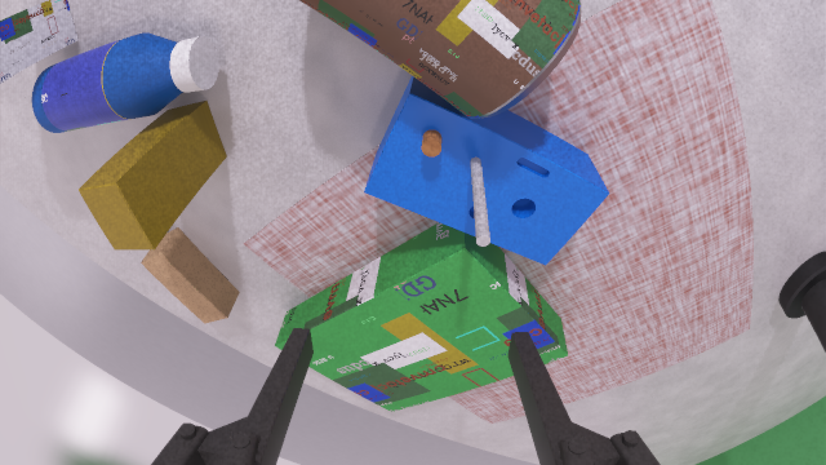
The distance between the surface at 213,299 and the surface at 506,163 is 10.5 inches.
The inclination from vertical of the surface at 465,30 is 85°.
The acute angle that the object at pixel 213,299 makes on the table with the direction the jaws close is 64°.
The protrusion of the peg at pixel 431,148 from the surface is 0.4 inches.
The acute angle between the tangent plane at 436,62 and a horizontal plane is 33°.
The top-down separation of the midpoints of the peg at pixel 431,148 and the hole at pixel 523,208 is 2.5 inches.
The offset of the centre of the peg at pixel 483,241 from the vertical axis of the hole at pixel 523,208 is 1.5 inches.
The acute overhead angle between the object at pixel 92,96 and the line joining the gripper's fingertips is 2°.
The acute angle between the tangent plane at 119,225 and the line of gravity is 90°.
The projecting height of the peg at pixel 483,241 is 2.3 inches.
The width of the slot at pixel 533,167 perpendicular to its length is 0.2 inches.
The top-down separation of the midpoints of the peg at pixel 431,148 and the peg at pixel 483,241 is 1.0 inches.
